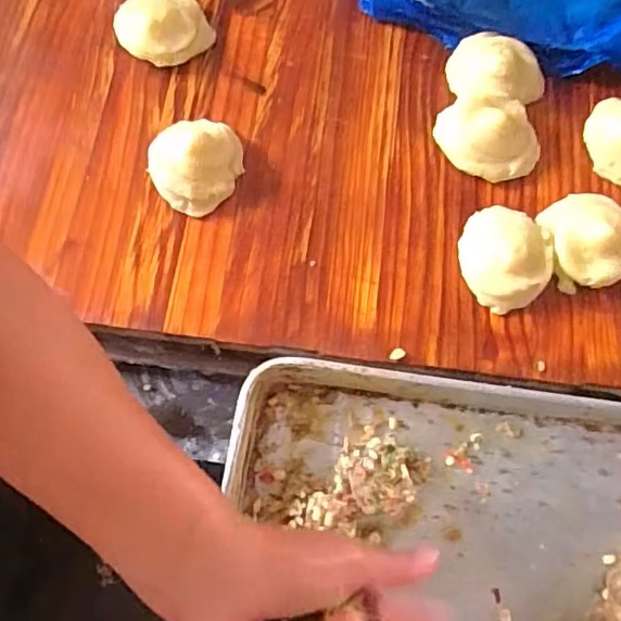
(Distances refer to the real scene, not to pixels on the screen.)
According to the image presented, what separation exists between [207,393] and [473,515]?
0.785 ft

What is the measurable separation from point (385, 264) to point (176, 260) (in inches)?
6.90

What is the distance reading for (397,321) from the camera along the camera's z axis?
0.499 meters

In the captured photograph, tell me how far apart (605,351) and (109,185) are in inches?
17.26

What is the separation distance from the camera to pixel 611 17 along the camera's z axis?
53.5 centimetres

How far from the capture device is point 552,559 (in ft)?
1.558

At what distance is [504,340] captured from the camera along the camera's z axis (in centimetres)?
49.4

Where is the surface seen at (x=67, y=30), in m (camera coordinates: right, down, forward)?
(-0.231, -0.267, 0.585)

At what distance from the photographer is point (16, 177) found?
1.778 feet

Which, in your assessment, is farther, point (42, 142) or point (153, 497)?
point (42, 142)

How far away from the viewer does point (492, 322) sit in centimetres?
50.1

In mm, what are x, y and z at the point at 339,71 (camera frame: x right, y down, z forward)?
(28, -228, 573)

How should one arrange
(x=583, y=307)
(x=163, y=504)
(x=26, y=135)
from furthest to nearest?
1. (x=26, y=135)
2. (x=583, y=307)
3. (x=163, y=504)

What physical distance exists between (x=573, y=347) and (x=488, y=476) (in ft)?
0.410

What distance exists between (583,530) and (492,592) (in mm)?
88

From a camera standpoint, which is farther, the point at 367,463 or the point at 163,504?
the point at 367,463

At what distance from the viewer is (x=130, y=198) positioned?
0.528 m

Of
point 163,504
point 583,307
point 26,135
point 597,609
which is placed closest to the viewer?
point 163,504

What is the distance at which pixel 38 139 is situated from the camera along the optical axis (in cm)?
54.7

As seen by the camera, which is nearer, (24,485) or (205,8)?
(24,485)

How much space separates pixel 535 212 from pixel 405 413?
0.214m

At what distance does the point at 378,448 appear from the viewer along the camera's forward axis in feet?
1.554

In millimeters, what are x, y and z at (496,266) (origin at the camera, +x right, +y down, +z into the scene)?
(148, -35, 478)
